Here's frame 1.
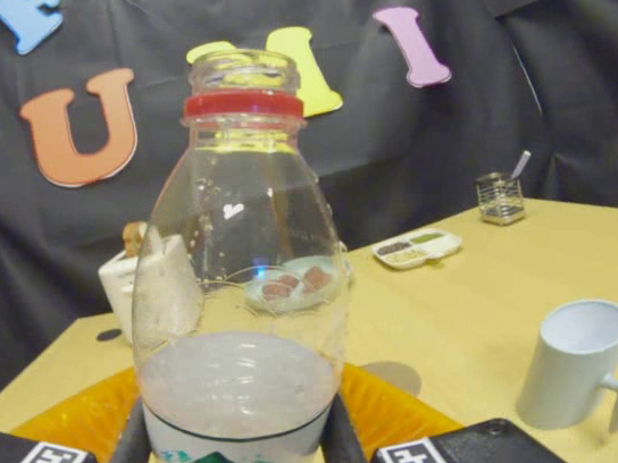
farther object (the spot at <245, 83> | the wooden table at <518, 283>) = the wooden table at <518, 283>
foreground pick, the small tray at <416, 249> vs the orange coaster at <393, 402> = the orange coaster
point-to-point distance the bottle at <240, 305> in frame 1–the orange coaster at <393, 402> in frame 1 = 67 millimetres
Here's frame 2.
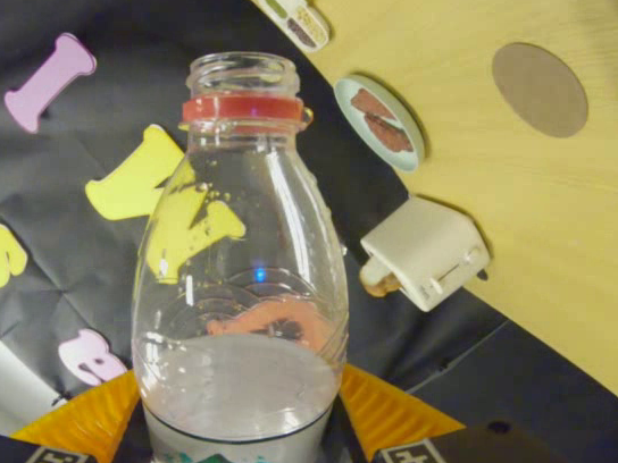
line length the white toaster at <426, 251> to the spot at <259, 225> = 525 millimetres
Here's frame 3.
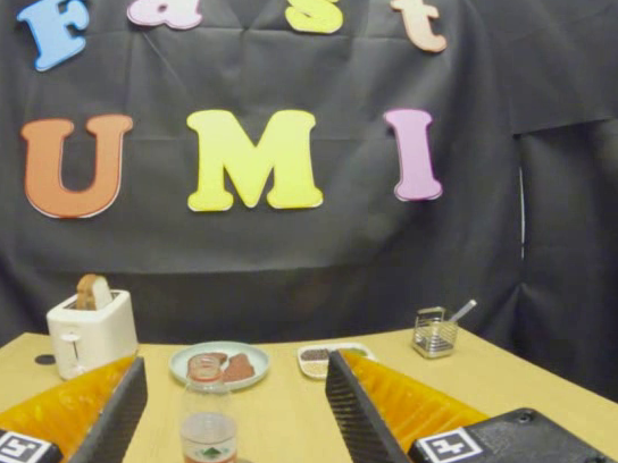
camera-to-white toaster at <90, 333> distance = 533 millimetres
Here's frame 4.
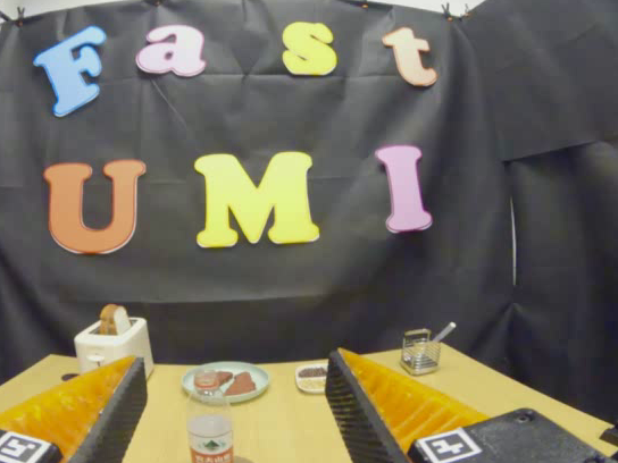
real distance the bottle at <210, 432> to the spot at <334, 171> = 889 millimetres
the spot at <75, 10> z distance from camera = 932 millimetres
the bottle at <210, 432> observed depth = 378 millimetres
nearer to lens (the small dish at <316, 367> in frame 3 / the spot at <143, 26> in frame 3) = the small dish at <316, 367> in frame 3
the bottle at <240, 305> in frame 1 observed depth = 82 millimetres
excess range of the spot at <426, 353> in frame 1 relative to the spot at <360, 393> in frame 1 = 249 millimetres
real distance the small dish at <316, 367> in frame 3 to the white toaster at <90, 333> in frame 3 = 422 millimetres
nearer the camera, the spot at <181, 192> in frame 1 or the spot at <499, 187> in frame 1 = the spot at <181, 192> in frame 1
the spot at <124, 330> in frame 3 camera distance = 652 millimetres
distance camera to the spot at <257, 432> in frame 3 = 455 millimetres
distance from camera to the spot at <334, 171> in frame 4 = 1100 millimetres
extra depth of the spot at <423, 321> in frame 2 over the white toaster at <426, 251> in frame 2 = 405 millimetres
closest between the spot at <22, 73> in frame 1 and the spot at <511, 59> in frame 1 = the spot at <22, 73> in frame 1
